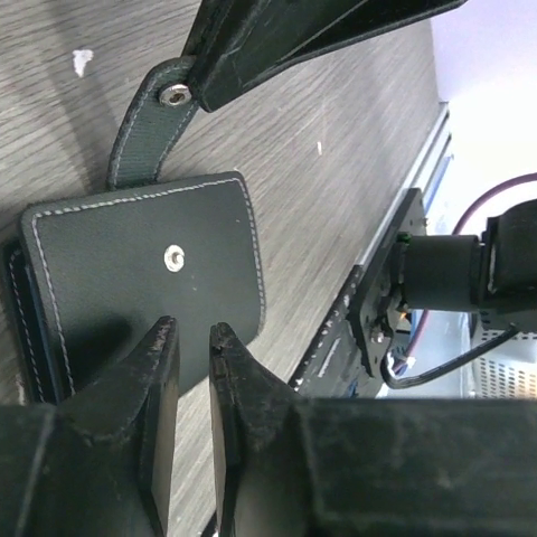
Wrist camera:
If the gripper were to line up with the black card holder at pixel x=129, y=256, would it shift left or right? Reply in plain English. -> From what I can see, left.
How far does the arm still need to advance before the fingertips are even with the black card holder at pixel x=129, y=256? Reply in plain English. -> Approx. 1.6 cm.
